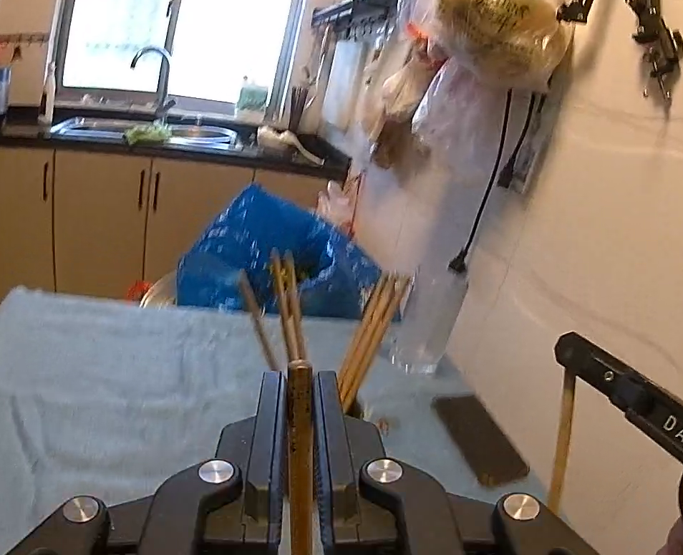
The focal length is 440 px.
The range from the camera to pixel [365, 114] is 124.5 centimetres.
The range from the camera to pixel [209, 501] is 6.8 centimetres.
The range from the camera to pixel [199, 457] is 40.6 centimetres.
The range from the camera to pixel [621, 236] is 53.6 centimetres.
